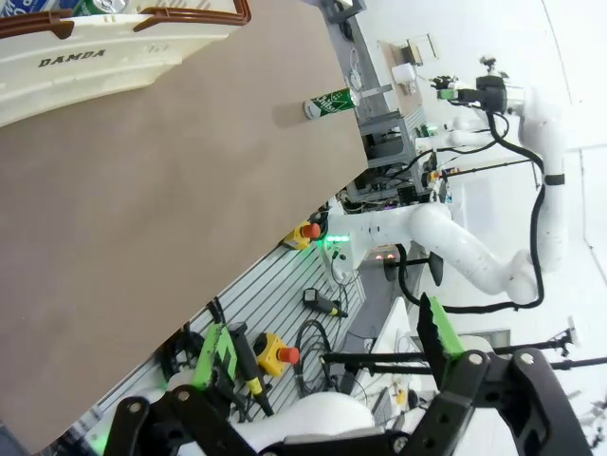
The surface at [105, 257] and the surface at [341, 249] sit about 817 millimetres from each other.
Depth comparison of the surface at [105, 257] and the surface at [590, 134]: the farther is the surface at [590, 134].
The surface at [584, 130] has a depth from the camera of 3175 millimetres.
In the comparison between the surface at [341, 249] and the surface at [423, 37], the closer to the camera is the surface at [341, 249].
Of the two, the surface at [212, 196] and the surface at [321, 384], the farther is the surface at [321, 384].
